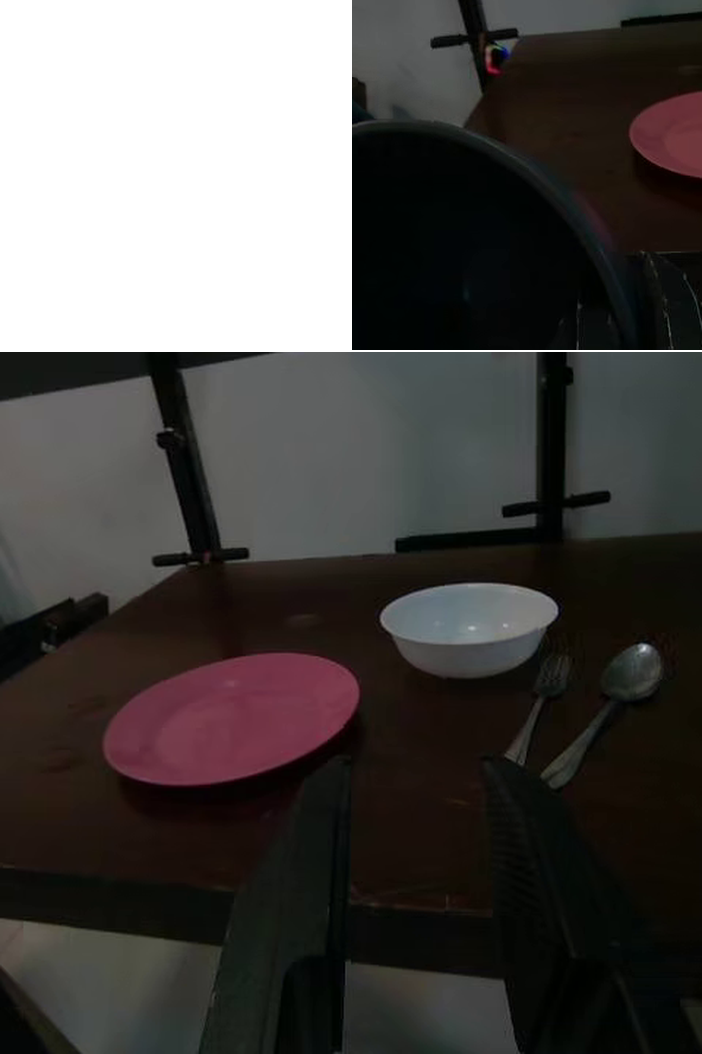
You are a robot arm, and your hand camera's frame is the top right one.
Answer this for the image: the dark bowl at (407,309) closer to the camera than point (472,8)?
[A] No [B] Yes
B
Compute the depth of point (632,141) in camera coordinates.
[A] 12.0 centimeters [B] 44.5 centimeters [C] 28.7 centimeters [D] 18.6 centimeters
B
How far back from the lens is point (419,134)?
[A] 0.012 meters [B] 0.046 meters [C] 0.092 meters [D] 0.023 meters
C
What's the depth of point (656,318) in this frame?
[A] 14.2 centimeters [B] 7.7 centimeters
B
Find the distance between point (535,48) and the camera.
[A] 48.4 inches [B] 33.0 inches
B
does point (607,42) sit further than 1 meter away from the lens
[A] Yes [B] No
B
